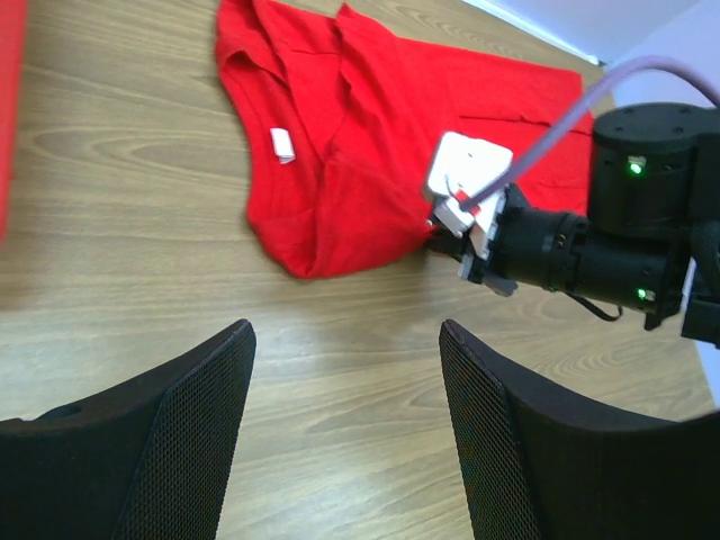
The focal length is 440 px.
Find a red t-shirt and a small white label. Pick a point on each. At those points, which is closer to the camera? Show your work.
Red t-shirt: pixel (366, 100), depth ≈ 43.2 cm
Small white label: pixel (281, 137), depth ≈ 37.2 cm
Compare the depths: 37.2 < 43.2
Answer: small white label
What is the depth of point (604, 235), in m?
0.28
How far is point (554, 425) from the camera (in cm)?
6.4
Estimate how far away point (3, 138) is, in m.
0.21
